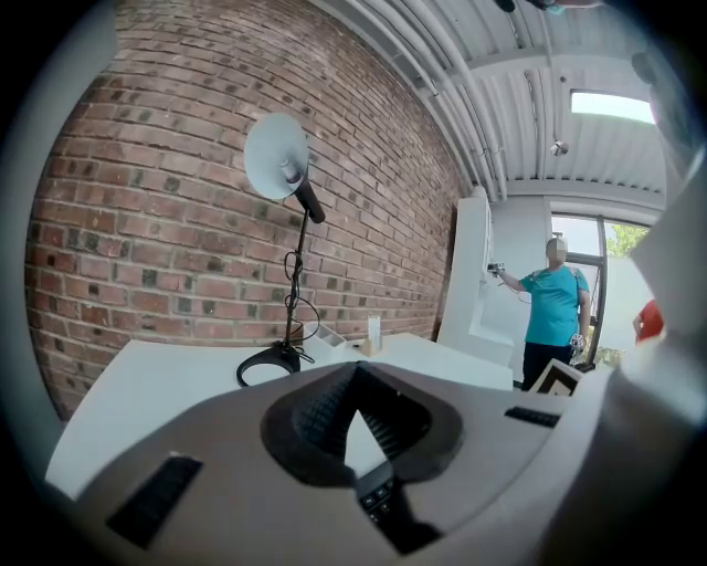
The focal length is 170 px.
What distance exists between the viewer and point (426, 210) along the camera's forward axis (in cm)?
104.3

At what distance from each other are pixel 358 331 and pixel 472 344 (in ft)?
3.410

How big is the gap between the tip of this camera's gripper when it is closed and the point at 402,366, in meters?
0.508

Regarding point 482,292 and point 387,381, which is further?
point 482,292

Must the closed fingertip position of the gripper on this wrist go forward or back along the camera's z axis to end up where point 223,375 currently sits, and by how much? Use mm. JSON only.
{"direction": "forward", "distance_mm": 170}

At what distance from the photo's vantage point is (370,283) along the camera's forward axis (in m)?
0.762

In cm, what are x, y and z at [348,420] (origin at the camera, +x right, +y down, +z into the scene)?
(-0.4, 9.2, 9.1)

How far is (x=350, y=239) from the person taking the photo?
2.138 ft

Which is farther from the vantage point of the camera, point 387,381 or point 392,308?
point 392,308

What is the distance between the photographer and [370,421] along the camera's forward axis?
8.7 cm

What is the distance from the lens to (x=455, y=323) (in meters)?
1.249

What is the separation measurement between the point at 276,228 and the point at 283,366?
1.281 ft

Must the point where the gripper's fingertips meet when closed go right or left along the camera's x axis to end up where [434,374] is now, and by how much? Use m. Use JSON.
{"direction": "right", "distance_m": 0.263}

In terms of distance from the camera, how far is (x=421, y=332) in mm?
1230

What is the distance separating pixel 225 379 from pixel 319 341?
0.261m

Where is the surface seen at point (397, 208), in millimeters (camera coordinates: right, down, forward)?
(223, -385, 821)

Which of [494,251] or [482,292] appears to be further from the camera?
[494,251]

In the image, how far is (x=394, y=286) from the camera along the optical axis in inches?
35.20

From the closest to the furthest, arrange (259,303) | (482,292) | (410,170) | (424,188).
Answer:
(259,303) → (410,170) → (424,188) → (482,292)

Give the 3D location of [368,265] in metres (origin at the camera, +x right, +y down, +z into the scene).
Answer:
(0.061, -0.070, 0.737)

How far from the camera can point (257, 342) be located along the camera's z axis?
461mm

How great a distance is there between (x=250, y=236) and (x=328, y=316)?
15.40 inches

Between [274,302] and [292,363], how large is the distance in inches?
7.64

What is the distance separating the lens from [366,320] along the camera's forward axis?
777 millimetres

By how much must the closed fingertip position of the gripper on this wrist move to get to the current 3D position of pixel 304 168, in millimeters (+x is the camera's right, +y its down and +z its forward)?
(-97, -253, 145)

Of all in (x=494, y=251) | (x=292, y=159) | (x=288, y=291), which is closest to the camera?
(x=292, y=159)

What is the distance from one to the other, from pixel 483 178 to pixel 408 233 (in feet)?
6.146
